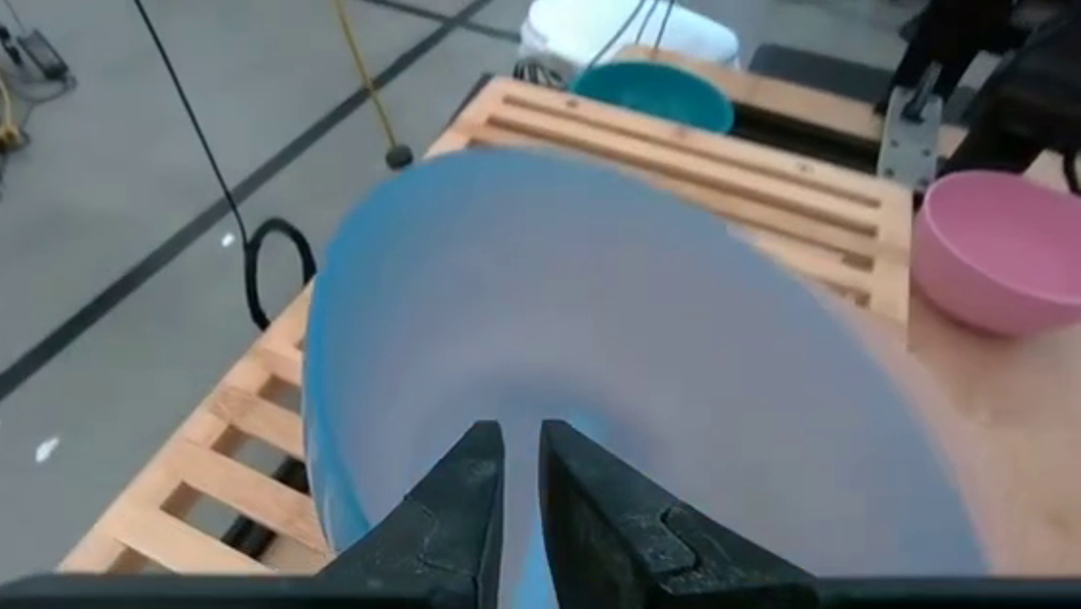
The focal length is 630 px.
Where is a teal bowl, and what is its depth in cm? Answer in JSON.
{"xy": [654, 89], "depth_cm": 63.2}
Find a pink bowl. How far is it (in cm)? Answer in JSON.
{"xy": [997, 226], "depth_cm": 50.5}
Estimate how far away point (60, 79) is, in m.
2.248
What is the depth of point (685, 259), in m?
0.201
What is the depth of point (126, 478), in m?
1.295
